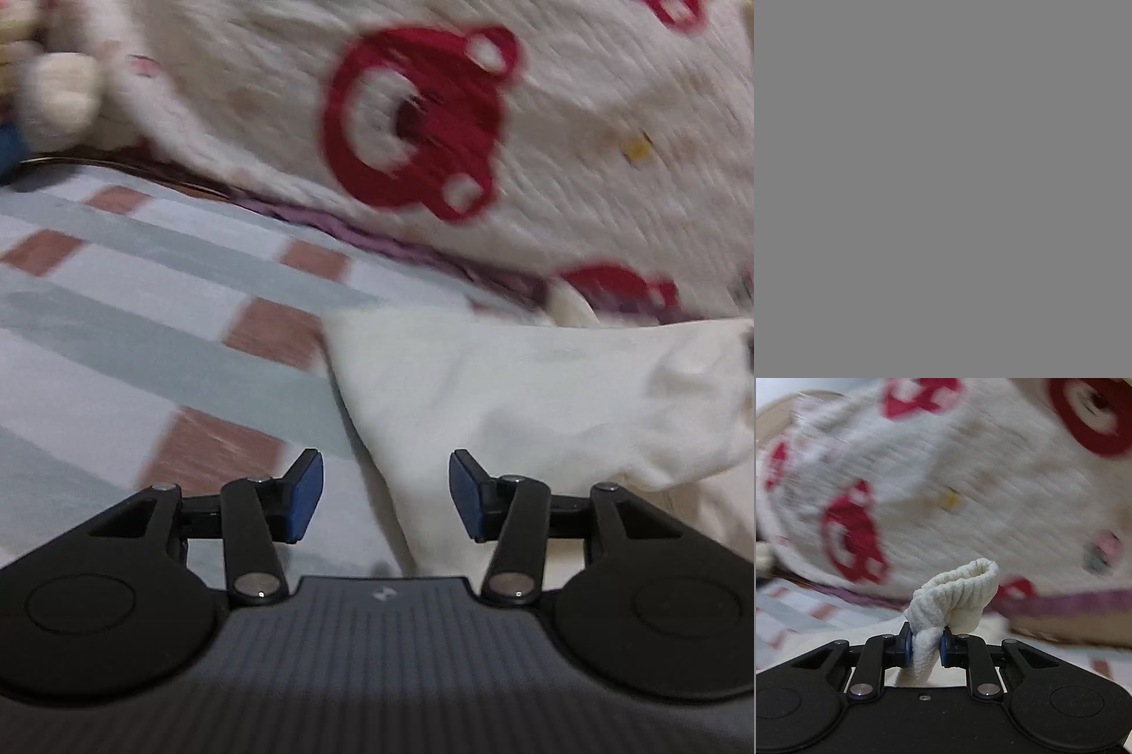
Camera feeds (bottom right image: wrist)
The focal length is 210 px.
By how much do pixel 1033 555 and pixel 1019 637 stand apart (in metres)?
0.169

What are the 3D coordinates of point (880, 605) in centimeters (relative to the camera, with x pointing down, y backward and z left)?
(9.9, -51.4, 15.7)

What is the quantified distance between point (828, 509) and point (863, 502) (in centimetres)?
12.6

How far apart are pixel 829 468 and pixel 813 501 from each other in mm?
113

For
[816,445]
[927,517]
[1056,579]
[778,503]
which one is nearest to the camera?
[1056,579]

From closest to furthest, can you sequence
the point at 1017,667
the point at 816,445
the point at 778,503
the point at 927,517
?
the point at 1017,667
the point at 927,517
the point at 816,445
the point at 778,503

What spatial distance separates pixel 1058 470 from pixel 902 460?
284 millimetres

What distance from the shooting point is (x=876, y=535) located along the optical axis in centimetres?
45.1

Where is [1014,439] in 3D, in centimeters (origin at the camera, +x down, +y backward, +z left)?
(-21.0, -30.1, -12.1)

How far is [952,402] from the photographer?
317 mm

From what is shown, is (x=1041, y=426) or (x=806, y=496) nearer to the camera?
(x=1041, y=426)

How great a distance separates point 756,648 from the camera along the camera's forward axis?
33.0cm

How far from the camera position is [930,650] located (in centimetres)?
11.4

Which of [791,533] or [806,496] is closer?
[806,496]

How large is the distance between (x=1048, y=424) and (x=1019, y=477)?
11.5 cm

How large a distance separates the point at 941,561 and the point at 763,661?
0.443m

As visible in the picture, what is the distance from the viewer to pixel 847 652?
8.1 cm

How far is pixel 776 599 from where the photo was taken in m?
0.526

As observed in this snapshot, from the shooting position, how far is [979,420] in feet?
1.015

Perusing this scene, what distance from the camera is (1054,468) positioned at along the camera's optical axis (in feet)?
0.963

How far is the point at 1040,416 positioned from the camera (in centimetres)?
27.3

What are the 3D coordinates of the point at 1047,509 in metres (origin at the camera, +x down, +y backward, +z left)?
(-0.095, -0.320, -0.174)
